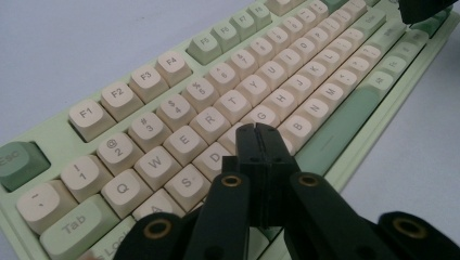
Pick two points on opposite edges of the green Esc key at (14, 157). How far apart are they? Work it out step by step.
Actual size ≈ 2.0 cm
Endpoints: (6, 144), (29, 179)
Size in pixels = √((29 - 6)² + (179 - 144)²) = 42 px
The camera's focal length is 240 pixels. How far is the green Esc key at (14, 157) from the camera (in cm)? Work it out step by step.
Depth = focal length × actual size / size in pixels = 240 × 2.0 / 42 = 11.4 cm
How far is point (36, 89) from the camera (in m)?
0.18
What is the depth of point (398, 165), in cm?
15.8
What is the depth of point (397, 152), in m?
0.16
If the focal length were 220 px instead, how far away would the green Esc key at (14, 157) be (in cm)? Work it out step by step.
Depth = focal length × actual size / size in pixels = 220 × 2.0 / 42 = 10.5 cm
